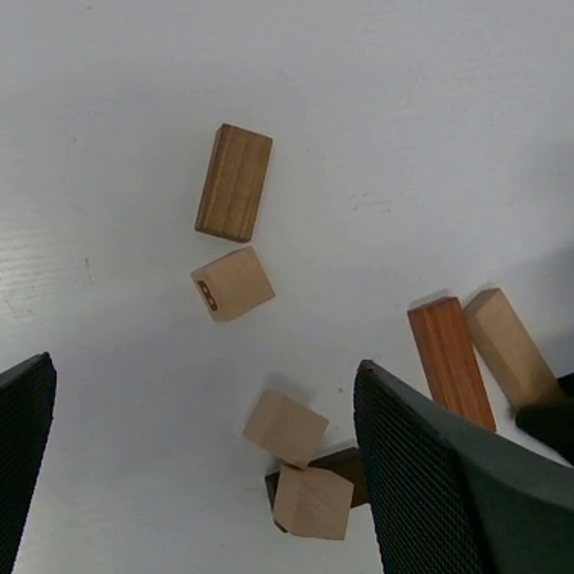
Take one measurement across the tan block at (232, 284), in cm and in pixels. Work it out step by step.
Actual size ≈ 3.0 cm
Edges: (220, 259), (246, 311)
Size in the image = √((246 − 220)² + (311 − 259)²) = 58 px
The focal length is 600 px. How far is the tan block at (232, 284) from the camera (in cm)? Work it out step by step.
Depth = focal length × actual size / size in the image = 600 × 3.0 / 58 = 31.0 cm
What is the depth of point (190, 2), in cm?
33.5
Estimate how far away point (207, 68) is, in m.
0.337
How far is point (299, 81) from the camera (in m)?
0.353
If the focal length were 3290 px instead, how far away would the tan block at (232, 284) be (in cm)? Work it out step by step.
Depth = focal length × actual size / size in the image = 3290 × 3.0 / 58 = 170.2 cm
